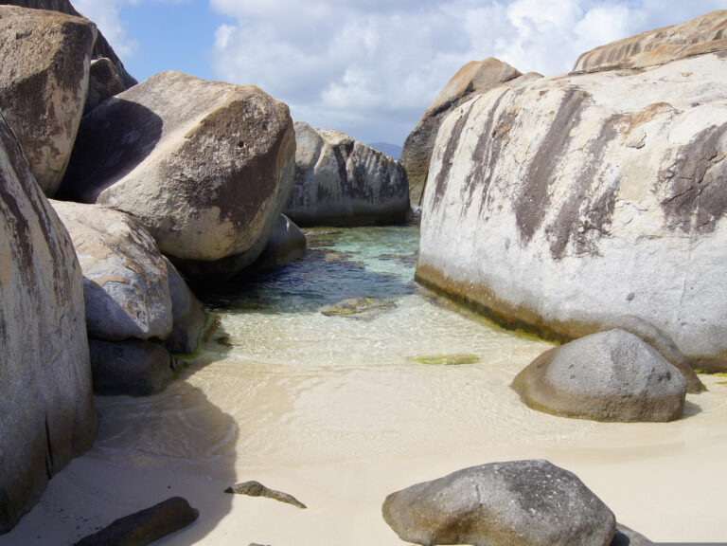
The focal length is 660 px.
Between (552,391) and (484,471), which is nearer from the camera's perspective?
(484,471)

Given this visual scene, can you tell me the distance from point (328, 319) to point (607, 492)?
13.3 feet

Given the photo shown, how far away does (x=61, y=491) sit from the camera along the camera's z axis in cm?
291

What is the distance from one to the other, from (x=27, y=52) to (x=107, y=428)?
4285mm

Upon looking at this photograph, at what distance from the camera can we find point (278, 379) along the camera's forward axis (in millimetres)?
4848

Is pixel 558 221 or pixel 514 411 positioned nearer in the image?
pixel 514 411

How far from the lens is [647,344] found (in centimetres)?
435

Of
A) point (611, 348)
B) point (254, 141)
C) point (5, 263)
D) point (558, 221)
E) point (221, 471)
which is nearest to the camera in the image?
point (5, 263)

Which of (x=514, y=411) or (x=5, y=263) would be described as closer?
(x=5, y=263)

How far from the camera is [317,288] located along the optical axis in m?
8.30

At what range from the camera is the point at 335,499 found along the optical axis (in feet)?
10.2

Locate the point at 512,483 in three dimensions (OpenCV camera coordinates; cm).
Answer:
(59, 84, 264)

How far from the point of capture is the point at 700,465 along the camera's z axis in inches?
128

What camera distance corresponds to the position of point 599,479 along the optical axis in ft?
10.4

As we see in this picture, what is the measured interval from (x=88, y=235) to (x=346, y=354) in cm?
226

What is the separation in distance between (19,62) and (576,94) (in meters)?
5.24

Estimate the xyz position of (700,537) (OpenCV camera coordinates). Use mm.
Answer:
(1309, 1026, 2564)

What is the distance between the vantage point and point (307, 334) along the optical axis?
620 centimetres

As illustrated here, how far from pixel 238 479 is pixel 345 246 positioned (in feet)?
30.6

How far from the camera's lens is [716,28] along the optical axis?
1584cm

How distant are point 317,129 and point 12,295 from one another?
14.3 meters

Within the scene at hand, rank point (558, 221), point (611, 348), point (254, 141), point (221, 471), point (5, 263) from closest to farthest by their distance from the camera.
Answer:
point (5, 263), point (221, 471), point (611, 348), point (558, 221), point (254, 141)

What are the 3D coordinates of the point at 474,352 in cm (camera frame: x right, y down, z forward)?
(94, 67, 559)
